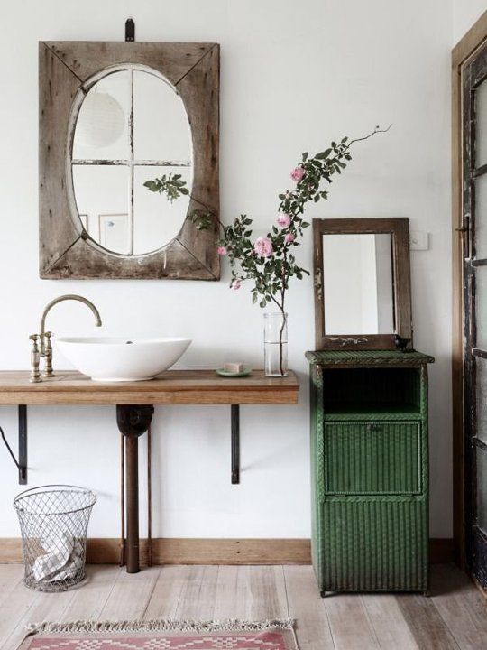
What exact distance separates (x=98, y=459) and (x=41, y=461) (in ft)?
0.88

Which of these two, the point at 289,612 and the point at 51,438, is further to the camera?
the point at 51,438

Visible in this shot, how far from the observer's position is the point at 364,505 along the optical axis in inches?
102

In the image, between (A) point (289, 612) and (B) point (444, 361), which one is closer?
(A) point (289, 612)

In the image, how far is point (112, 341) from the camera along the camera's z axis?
2838mm

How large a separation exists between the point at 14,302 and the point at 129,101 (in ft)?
3.47

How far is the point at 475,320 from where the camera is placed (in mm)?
2727

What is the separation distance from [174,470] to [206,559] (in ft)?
1.39

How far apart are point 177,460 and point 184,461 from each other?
0.03m

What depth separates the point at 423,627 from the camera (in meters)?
2.34

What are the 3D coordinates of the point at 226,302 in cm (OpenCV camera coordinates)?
(-8, -10, 296)

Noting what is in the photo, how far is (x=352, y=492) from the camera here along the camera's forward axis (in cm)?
260

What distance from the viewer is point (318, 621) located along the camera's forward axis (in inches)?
94.4

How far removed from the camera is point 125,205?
9.61 ft

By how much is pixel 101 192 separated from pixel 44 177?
26 cm

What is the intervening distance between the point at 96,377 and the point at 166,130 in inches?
46.5

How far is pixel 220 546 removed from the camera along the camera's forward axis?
294 centimetres

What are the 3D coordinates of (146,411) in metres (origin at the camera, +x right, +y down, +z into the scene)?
(-0.41, 0.36, 2.71)

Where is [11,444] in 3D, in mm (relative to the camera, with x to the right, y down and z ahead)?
(-1081, 556, 2984)

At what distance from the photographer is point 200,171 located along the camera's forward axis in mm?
2910
